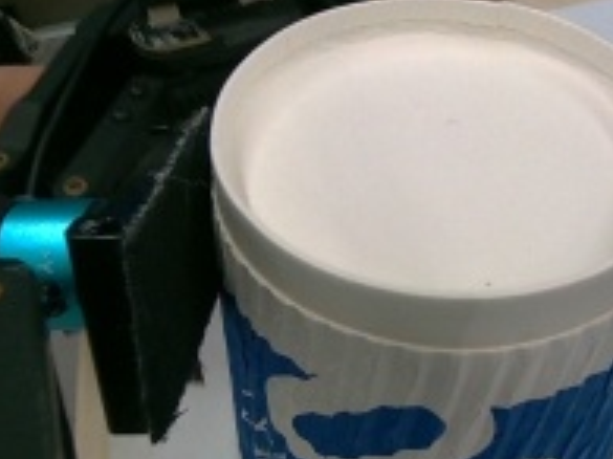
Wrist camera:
How far from the camera would you say the surface at x=372, y=378 is (cm)?
7.8 cm.
Is the surface at x=11, y=300 less than 3 cm from the camera? True or false?
False.
how far is it the surface at x=510, y=337 to the surface at x=171, y=322
Use cm.
4.0 cm.
Which of the surface at x=306, y=234 and the surface at x=73, y=149 is at the greater distance from the camera?
The surface at x=73, y=149.
please estimate depth for the surface at x=268, y=372
Use cm.
8.9 cm.
The surface at x=510, y=337 — depth (cm)?
7.2 cm.
What's the distance to the surface at x=171, y=322 from the camera position (cm)?
8.4 cm.
